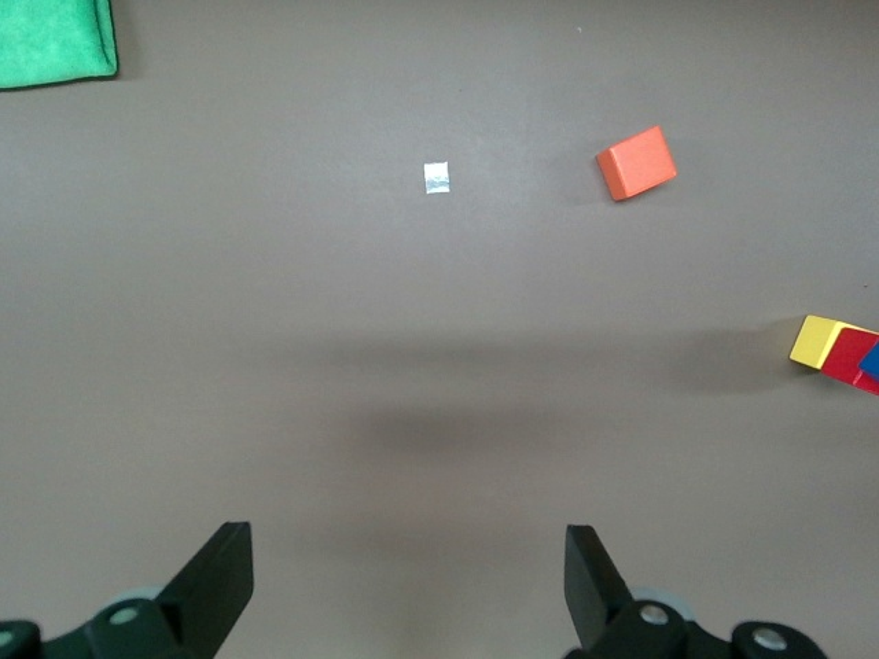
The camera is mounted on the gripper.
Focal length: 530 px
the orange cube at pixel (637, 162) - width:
0.065 m
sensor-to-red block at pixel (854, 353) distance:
0.483 m
